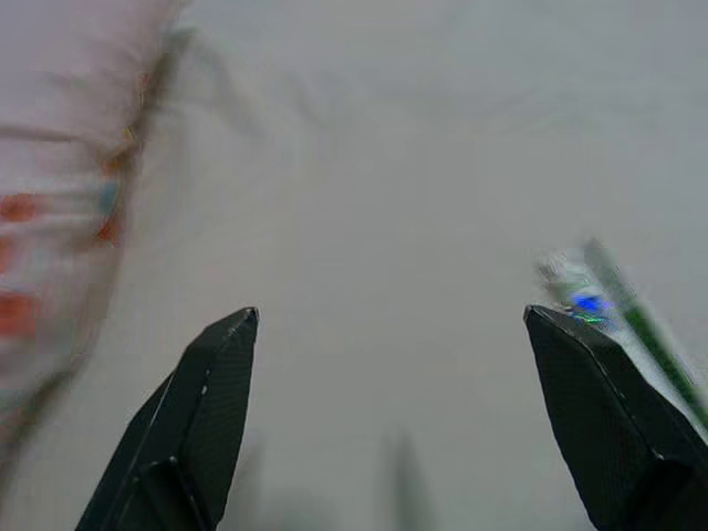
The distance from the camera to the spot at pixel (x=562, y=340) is 3.6 inches.
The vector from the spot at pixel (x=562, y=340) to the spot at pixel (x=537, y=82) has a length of 13.6 inches.
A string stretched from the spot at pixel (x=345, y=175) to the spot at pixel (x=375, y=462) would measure 8.0 inches.
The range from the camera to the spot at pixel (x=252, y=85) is 17.5 inches.
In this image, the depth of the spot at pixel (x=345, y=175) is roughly 13.2 inches.
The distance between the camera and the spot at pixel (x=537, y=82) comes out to 14.7 inches.
